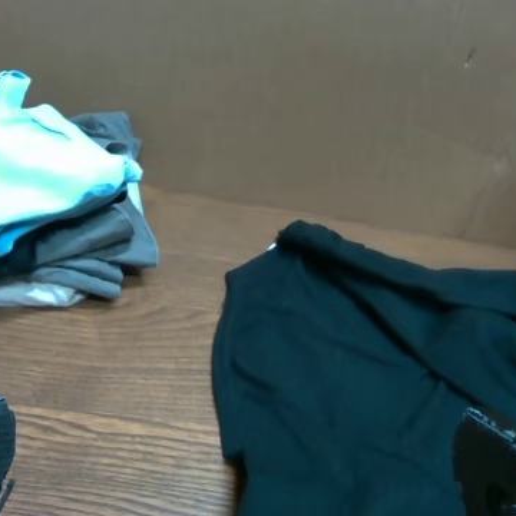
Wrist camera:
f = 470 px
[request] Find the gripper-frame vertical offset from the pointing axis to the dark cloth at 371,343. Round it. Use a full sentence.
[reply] In gripper coordinates, the vertical correction needed to align with the dark cloth at 371,343 is 0.17 m down.
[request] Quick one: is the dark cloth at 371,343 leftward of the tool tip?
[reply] no
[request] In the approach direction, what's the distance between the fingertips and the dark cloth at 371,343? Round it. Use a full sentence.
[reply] Counting only the direction the gripper points, the dark cloth at 371,343 is ahead of the jaw tips by 0.26 m.
